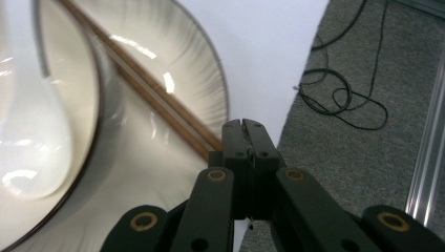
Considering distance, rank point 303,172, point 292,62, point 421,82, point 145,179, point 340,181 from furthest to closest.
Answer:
point 421,82
point 340,181
point 292,62
point 145,179
point 303,172

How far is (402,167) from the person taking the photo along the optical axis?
2.680 ft

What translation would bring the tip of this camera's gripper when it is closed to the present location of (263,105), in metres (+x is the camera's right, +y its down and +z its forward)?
(0.021, -0.023, 0.052)

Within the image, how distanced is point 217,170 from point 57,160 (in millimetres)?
97

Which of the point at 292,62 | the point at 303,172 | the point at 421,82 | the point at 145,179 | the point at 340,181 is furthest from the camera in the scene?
the point at 421,82

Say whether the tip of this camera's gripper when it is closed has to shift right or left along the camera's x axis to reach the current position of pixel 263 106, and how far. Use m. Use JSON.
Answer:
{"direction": "right", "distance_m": 0.021}

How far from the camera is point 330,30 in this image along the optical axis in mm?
888

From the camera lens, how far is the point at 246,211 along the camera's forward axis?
3.31 inches

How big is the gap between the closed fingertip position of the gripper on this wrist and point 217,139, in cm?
2.2

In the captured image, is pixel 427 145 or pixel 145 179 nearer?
pixel 145 179

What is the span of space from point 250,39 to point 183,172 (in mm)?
109

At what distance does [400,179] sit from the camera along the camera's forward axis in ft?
2.655

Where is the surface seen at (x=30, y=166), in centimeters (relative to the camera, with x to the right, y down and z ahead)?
(-10.1, 2.1, 12.0)

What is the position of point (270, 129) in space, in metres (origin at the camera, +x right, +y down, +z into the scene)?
(0.035, 0.002, 0.162)

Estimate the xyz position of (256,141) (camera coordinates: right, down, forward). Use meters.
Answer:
(0.014, 0.006, 0.090)

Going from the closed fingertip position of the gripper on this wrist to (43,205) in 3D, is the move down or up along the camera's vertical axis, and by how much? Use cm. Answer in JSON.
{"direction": "down", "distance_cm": 3.4}

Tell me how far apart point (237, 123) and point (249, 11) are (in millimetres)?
105

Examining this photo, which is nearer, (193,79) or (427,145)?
(193,79)

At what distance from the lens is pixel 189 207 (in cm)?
5.9

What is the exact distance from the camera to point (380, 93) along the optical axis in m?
0.857

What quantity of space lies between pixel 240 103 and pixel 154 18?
0.269 feet

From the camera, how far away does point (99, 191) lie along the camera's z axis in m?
0.145

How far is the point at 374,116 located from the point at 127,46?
0.936 m

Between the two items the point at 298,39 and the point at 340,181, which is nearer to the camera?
the point at 298,39

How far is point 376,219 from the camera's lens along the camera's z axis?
0.056 meters

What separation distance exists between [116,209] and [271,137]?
0.367 ft

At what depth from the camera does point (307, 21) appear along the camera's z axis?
177 mm
